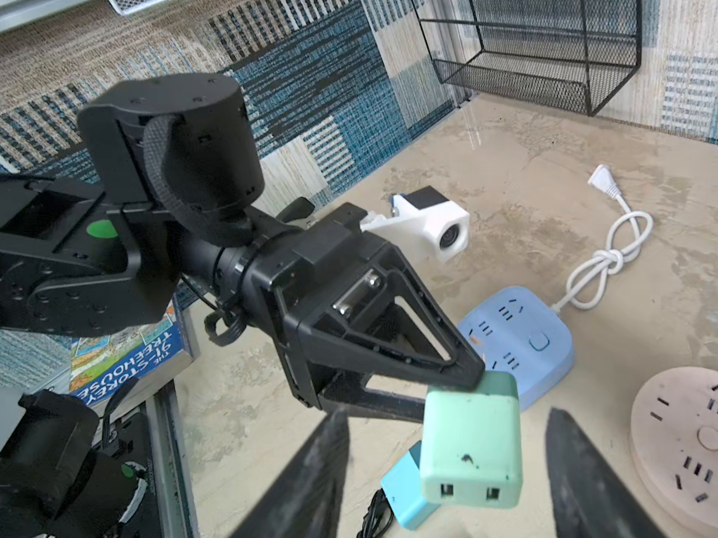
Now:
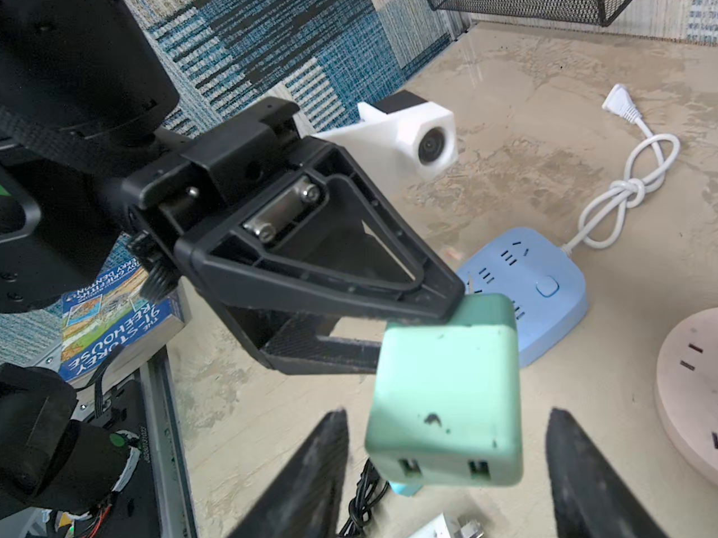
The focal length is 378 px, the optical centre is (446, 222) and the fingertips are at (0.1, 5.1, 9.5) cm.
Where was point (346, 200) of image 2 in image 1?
[397, 287]
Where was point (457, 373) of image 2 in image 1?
[481, 427]
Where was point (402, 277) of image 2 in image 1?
[439, 353]
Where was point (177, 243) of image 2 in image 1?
[285, 315]
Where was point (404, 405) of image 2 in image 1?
[446, 447]
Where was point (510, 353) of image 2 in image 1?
[516, 414]
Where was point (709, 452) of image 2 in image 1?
[673, 491]
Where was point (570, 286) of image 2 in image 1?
[559, 341]
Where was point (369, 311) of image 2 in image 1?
[420, 378]
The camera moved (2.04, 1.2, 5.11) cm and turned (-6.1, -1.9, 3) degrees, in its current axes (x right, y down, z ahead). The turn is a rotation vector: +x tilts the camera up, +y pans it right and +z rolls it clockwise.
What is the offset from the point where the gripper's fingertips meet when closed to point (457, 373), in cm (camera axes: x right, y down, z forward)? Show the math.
Match in image 1: (481, 427)
Lens distortion: small
With the camera's turn undone = (481, 427) rotated by (6.1, 1.9, -3) degrees = (501, 376)
Shift in x = 501 − 457 = 44 px
Pixels from centre = 501 − 446 = 55 px
Depth = (focal length × move right − pixels from centre × move ahead) ÷ shift = (378 × 2.04 − 55 × 5.11) ÷ 44 = (771.12 − 281.05) ÷ 44 = 490.07 ÷ 44 = 11.1 cm
Right of the camera ≈ 0.3 cm
Down from the camera ≈ 4.1 cm
From the fingertips = (right, down, depth) − fingertips = (0.3, 4.1, 11.1) − (0.1, 5.1, 9.5) = (0.2, -1.0, 1.6) cm
Is that point where the fingertips would close? no
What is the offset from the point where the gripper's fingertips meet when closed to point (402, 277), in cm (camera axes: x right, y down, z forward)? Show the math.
Match in image 1: (439, 353)
Lens distortion: small
With the camera's turn undone = (439, 353) rotated by (6.1, 1.9, -3) degrees = (457, 309)
Shift in x = 457 − 402 = 55 px
Pixels from centre = 457 − 446 = 11 px
Depth = (focal length × move right − pixels from centre × move ahead) ÷ shift = (378 × 2.04 − 11 × 5.11) ÷ 55 = (771.12 − 56.21) ÷ 55 = 714.91 ÷ 55 = 13.0 cm
Right of the camera = (x − centre x) × depth ÷ focal length = (402 − 446) × 13.0 ÷ 378 = -1.5 cm
Down from the camera = (y − centre y) × depth ÷ focal length = (277 − 222) × 13.0 ÷ 378 = 1.9 cm
From the fingertips = (right, down, depth) − fingertips = (-1.5, 1.9, 13.0) − (0.1, 5.1, 9.5) = (-1.6, -3.2, 3.5) cm
Is that point where the fingertips would close? no
